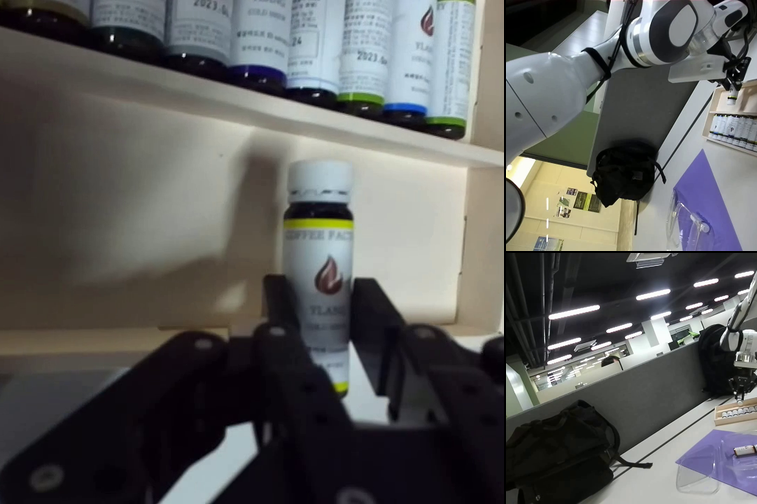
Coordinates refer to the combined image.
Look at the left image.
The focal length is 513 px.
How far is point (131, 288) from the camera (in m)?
0.182
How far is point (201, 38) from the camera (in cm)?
16.5
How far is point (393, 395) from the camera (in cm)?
13.3
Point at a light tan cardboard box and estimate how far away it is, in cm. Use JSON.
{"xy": [190, 96], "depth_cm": 16.8}
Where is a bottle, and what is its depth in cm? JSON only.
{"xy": [318, 259], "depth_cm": 16.1}
